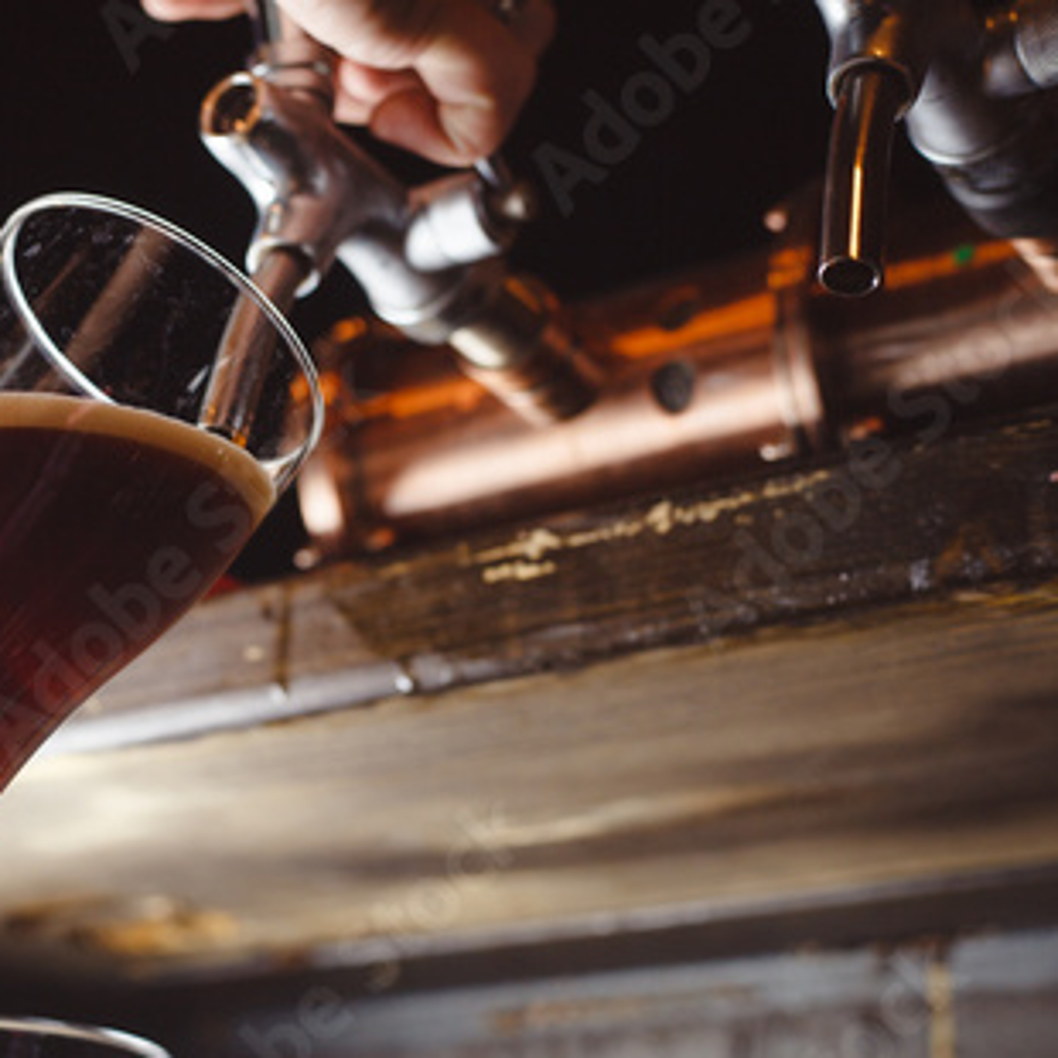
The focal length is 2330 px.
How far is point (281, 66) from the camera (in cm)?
61.6
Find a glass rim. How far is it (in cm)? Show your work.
Position in the image: (186, 244)
Endpoints: (11, 216), (322, 387)
Span in pixels = √((322 − 11)² + (387 − 216)²) = 355 px
True span ≈ 7.3 cm
Depth = focal length × true span / span in pixels = 2330 × 7.3 / 355 = 47.9 cm
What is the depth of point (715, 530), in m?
0.563
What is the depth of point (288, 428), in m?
0.502
